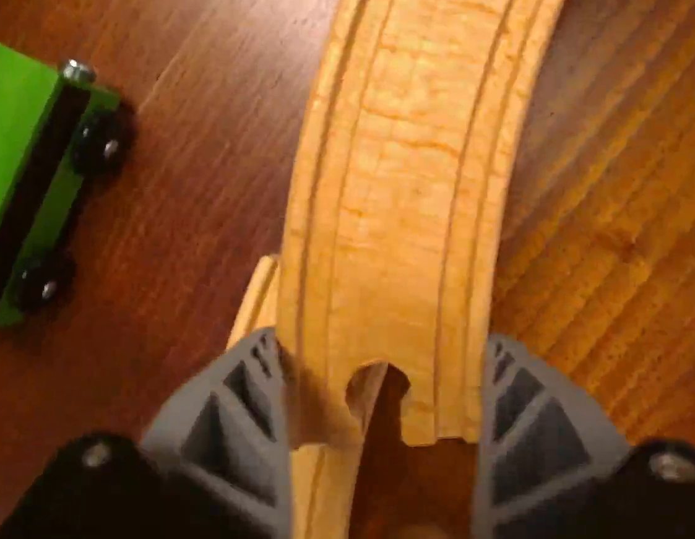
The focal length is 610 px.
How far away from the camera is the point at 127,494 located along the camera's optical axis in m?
0.078

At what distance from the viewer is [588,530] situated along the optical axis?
6.9cm

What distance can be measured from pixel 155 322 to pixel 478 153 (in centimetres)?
10.7

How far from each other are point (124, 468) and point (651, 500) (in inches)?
2.68

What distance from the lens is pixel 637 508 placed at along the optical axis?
2.80 inches

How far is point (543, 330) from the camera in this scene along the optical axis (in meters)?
0.156

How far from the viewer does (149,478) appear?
81 mm

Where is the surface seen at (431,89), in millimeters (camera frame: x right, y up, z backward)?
(15, 33, -108)

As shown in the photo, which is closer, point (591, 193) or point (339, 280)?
point (339, 280)

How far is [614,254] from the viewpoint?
15.1cm

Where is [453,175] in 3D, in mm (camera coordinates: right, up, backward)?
(20, 17, -111)

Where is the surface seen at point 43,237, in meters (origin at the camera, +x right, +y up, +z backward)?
(-0.083, 0.007, -0.162)

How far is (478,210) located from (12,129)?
0.109 metres

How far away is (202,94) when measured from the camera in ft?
0.541

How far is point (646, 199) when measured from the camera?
149 mm

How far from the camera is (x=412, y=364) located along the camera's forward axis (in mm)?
119

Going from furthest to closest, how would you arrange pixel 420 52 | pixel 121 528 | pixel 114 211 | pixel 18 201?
pixel 114 211
pixel 18 201
pixel 420 52
pixel 121 528

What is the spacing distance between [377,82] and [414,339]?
5.0 cm

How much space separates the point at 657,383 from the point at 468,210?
0.268 feet

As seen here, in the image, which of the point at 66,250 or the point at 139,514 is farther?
the point at 66,250

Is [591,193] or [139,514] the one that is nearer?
[139,514]

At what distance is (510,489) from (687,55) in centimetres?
12.3

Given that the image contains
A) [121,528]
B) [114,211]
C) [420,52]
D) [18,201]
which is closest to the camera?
[121,528]
